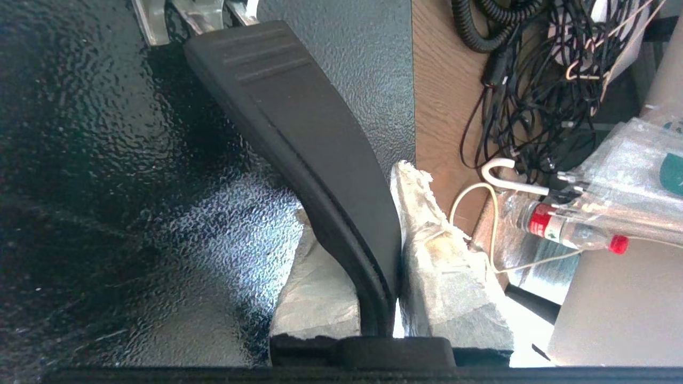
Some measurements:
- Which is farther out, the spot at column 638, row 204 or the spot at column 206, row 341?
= spot at column 638, row 204
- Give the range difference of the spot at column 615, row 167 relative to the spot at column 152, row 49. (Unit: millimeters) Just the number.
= 324
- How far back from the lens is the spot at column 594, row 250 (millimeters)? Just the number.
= 595
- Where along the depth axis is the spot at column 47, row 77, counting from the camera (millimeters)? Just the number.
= 128
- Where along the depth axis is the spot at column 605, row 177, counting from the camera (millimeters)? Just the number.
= 473
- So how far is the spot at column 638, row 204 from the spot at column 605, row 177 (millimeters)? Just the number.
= 56
